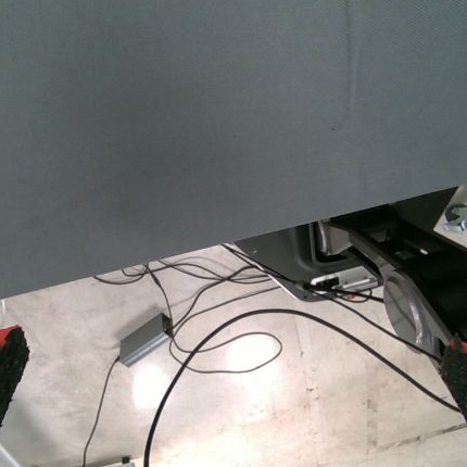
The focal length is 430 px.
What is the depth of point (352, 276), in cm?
105.8
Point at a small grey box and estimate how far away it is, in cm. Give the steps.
Position in the image: (150, 336)
Edges: (119, 357), (169, 322)
Apparent size = sqrt((169 - 119)**2 + (357 - 322)**2) = 61 px
Physical size ~ 22.1 cm
Distance = focal length * physical size / apparent size = 430 * 22.1 / 61 = 155.8 cm
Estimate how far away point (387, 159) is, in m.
0.28
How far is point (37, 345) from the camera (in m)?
1.54
